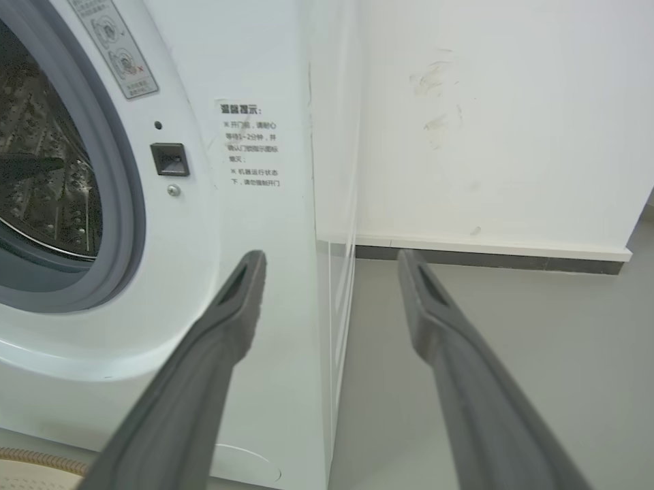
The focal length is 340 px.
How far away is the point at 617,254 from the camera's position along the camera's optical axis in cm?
80.7

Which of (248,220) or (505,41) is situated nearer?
(248,220)

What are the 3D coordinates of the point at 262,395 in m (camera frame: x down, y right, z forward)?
(0.147, -0.063, 0.327)

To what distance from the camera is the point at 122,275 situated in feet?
0.952

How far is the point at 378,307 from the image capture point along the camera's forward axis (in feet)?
2.589

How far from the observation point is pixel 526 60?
2.112 ft

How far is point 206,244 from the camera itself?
0.253 meters

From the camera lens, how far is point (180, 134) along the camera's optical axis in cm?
21.3

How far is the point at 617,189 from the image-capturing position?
73.8cm

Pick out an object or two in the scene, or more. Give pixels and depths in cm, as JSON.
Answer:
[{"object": "wall", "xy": [505, 122], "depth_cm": 70.9}]

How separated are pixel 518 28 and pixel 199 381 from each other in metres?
0.804

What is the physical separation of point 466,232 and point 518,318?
0.778 ft

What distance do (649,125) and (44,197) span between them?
1.140m

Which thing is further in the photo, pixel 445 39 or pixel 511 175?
pixel 511 175

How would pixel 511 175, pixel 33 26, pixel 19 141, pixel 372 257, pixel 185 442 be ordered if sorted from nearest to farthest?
pixel 185 442
pixel 33 26
pixel 19 141
pixel 511 175
pixel 372 257

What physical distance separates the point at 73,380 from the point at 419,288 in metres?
0.442

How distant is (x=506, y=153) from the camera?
0.740 meters

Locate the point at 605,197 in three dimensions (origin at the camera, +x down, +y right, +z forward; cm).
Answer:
(-10.8, 63.8, 75.1)
